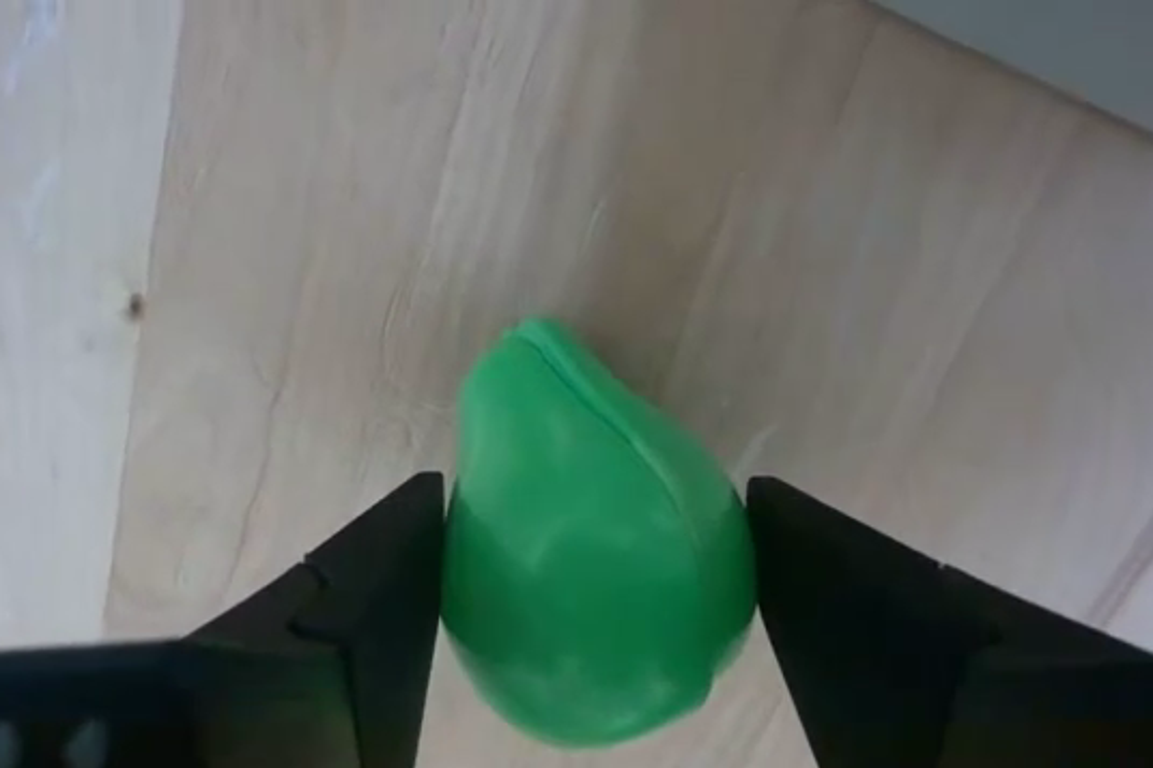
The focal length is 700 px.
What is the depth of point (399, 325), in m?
0.123
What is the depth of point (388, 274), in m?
0.120
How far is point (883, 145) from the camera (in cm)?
10.9
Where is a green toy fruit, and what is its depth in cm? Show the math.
Position in the image: (596, 588)
Endpoints: (458, 459), (714, 676)
Size in pixels = √((714 − 458)² + (676 − 459)²) = 336 px
Physical size ≈ 4.6 cm
Distance = focal length × physical size ÷ size in pixels = 700 × 4.6 ÷ 336 = 9.6 cm
